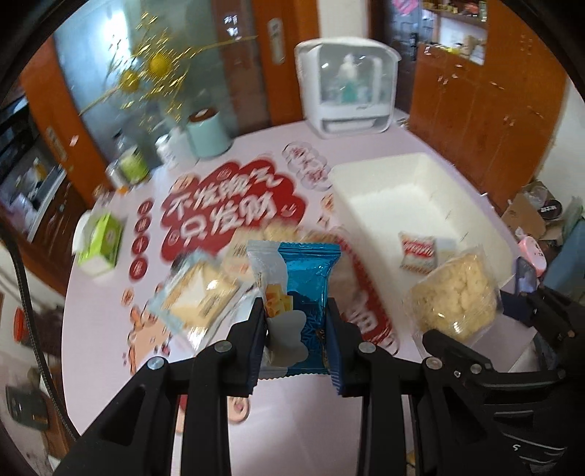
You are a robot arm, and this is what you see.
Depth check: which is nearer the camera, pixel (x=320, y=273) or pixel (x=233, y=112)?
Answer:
pixel (x=320, y=273)
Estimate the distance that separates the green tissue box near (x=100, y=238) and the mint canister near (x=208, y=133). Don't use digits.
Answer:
three hundred ninety-six millimetres
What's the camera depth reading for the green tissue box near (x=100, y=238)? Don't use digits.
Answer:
three hundred eighty-two millimetres
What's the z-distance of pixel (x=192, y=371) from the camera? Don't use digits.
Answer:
sixty-two millimetres
